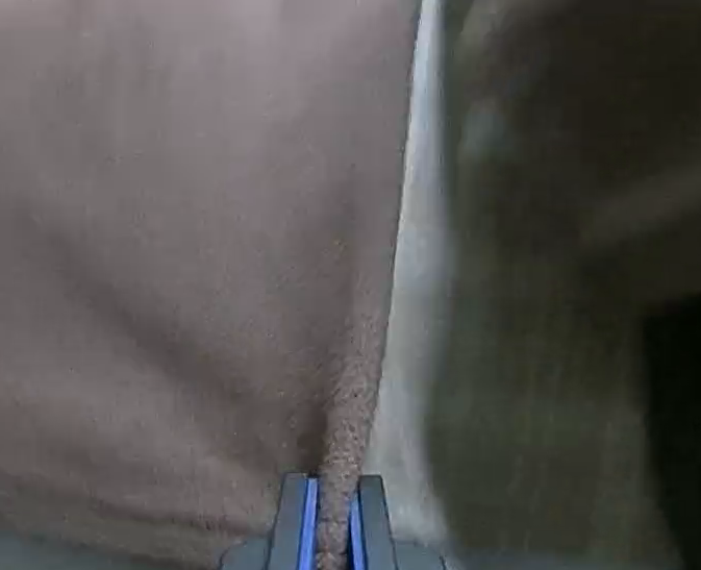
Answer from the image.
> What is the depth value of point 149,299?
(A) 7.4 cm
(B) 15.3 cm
(B)
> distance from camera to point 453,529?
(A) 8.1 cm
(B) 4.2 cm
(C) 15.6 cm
(C)
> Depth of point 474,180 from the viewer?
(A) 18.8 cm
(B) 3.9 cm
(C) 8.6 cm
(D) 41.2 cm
(A)
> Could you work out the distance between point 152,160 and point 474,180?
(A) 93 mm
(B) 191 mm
(A)
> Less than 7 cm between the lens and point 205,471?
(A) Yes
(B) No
(B)
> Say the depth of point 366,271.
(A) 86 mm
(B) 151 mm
(B)
